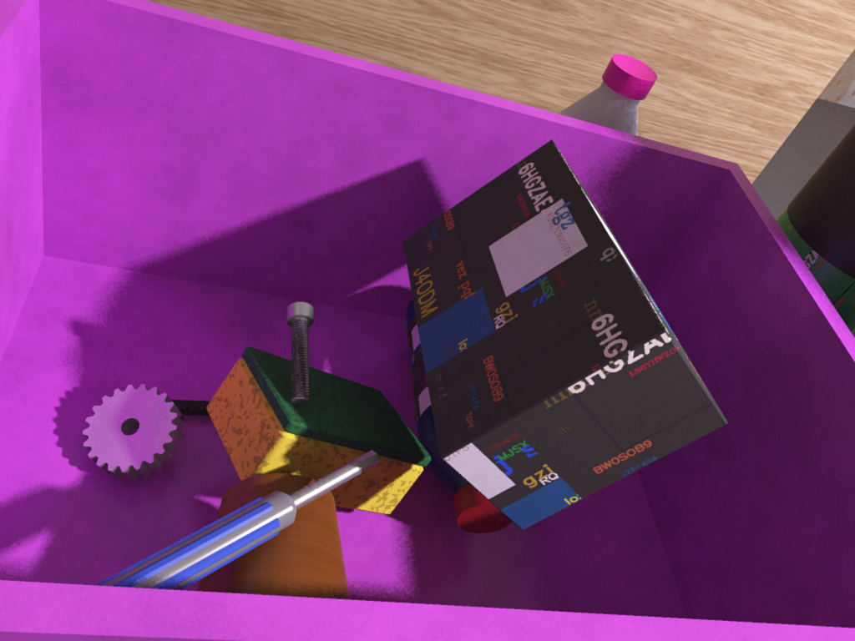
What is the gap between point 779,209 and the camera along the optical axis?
245.3cm

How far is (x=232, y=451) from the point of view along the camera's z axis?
0.33 metres

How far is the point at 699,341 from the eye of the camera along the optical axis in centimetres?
44.7

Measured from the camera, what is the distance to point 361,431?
13.70 inches

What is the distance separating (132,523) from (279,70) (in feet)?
0.76

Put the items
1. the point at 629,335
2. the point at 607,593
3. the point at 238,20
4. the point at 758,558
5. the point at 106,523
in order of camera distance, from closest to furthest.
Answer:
the point at 629,335, the point at 106,523, the point at 758,558, the point at 607,593, the point at 238,20

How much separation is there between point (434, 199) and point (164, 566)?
26.2 centimetres

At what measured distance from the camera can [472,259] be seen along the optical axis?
14.05 inches

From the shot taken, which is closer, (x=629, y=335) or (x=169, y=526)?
(x=629, y=335)

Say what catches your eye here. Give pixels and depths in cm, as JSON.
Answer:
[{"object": "box", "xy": [545, 345], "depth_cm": 28.9}, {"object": "sponge", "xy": [315, 431], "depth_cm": 32.1}]

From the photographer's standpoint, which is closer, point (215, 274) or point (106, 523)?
point (106, 523)

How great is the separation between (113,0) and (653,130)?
2.293ft

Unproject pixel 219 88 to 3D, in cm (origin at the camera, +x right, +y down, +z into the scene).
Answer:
(-10.6, -11.8, 38.0)

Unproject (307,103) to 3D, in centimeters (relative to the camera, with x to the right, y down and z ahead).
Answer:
(-6.3, -11.4, 39.1)

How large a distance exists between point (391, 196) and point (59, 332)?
200mm

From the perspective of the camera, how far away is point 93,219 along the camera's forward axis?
0.43 metres

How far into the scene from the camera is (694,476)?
0.43 metres

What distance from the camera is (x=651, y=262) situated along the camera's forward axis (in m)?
0.50
